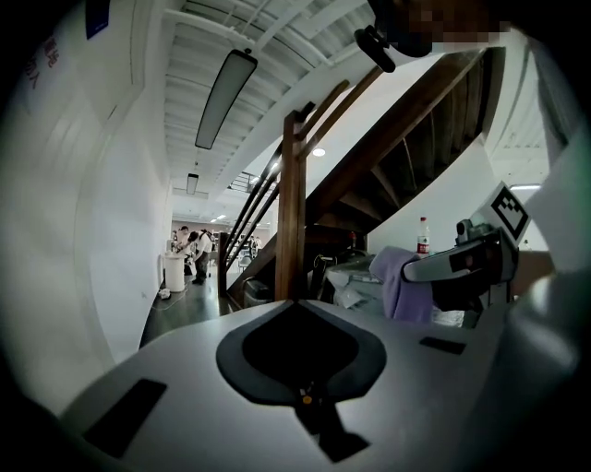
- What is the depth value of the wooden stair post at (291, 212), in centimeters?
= 95.8
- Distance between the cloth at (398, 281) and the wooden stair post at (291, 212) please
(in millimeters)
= 851
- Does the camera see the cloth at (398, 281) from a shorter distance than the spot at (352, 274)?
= yep
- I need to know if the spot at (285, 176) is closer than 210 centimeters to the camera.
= yep
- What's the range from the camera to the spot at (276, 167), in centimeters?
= 126.1
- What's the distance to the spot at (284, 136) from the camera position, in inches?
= 42.3
